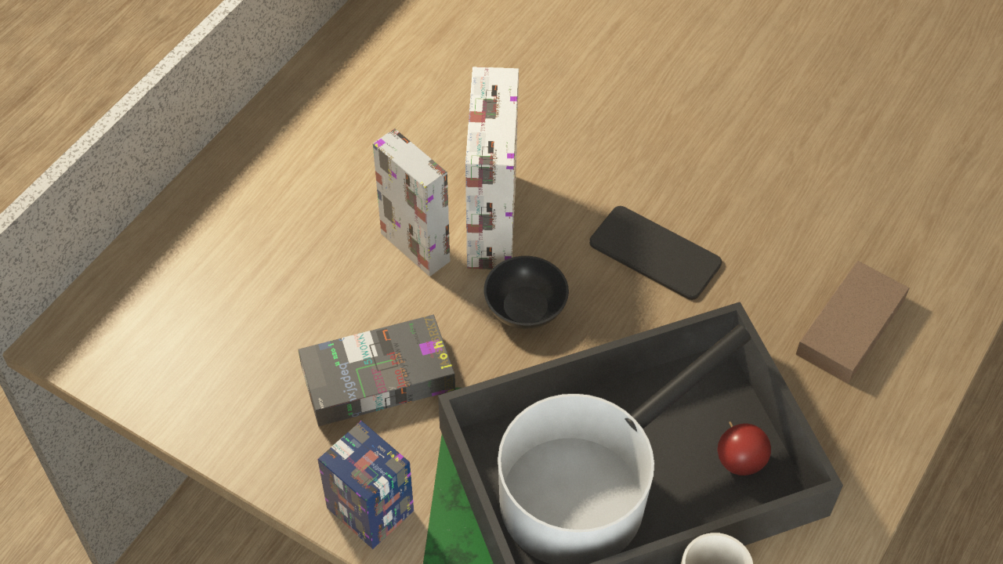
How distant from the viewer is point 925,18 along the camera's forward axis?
2.142 metres

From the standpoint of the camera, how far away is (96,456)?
2110 millimetres

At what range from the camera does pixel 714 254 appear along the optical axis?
74.08 inches

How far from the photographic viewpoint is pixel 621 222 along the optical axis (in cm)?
190.9

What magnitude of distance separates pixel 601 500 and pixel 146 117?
733 millimetres

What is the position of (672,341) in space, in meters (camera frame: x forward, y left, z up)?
(1.757, -0.204, -0.071)

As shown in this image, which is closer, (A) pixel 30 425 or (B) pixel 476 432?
(B) pixel 476 432

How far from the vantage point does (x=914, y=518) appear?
2370 mm

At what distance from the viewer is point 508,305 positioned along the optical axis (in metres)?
1.837

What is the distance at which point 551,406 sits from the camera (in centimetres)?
166.4

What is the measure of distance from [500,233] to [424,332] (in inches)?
6.14

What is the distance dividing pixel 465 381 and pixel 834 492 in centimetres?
45.3

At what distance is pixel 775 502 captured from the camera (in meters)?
1.605

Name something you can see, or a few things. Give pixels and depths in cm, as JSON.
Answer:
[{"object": "phone", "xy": [656, 252], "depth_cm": 188.2}]

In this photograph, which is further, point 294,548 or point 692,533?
point 294,548

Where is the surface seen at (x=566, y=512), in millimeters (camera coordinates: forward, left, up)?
(1670, -73, -261)

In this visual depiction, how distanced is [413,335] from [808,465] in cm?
48.5

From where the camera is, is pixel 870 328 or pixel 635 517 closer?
pixel 635 517
